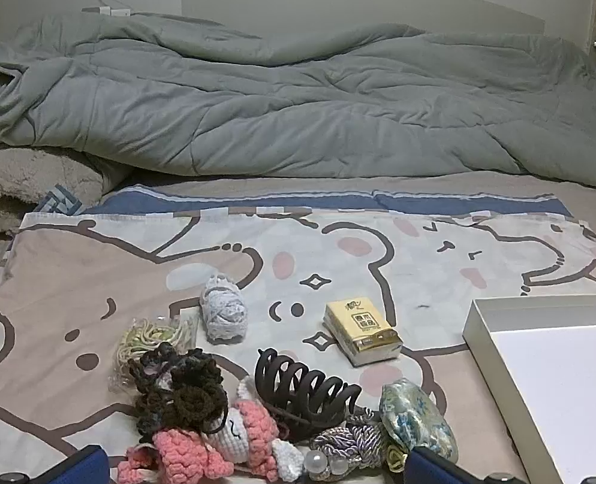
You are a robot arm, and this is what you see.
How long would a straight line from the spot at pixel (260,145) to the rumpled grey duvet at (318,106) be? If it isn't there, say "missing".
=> Approximately 16.4 centimeters.
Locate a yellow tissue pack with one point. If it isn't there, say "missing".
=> (360,330)
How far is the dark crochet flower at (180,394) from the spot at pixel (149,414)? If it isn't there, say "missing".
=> Approximately 3.4 centimeters.
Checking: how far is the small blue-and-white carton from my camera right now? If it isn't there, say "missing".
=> missing
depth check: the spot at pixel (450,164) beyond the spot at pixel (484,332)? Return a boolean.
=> True
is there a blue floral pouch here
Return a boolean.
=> True
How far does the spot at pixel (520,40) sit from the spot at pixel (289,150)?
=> Approximately 86.1 centimeters.
